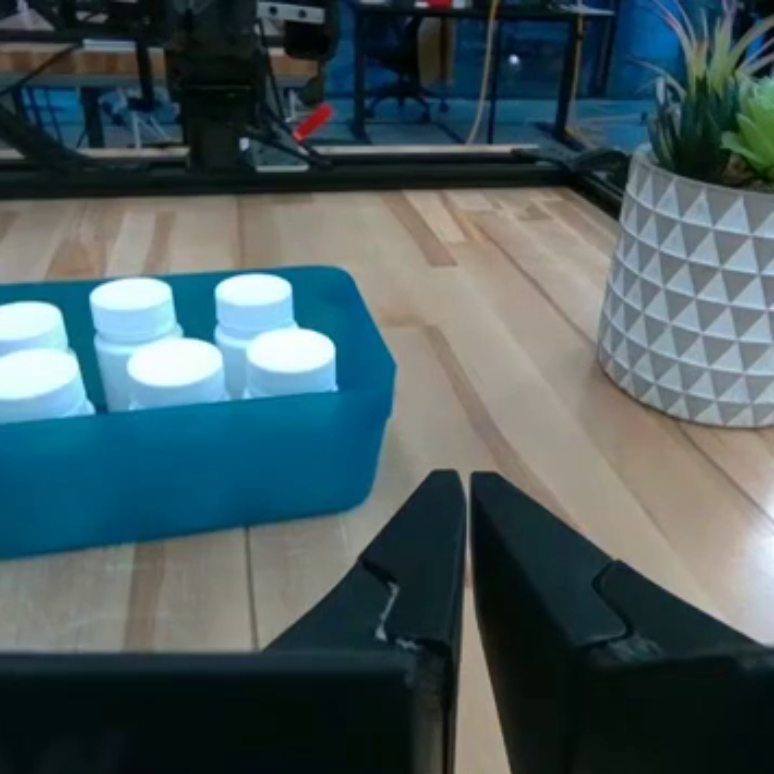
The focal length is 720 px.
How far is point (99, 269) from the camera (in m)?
0.525
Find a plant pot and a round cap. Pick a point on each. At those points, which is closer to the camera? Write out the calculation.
Plant pot: at (744, 262), depth ≈ 33.6 cm
Round cap: at (20, 325), depth ≈ 29.5 cm
Comparison: 29.5 < 33.6
Closer: round cap
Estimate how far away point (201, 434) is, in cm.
26.9
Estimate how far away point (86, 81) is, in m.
1.469
